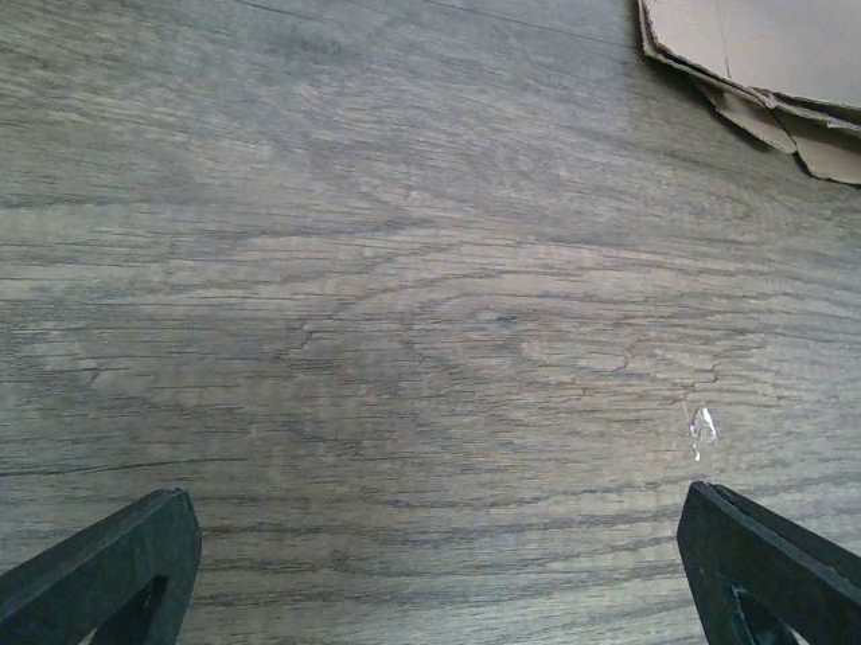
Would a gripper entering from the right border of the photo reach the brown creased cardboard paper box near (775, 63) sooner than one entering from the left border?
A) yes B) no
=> A
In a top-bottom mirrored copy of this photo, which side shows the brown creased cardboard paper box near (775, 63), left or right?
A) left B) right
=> B
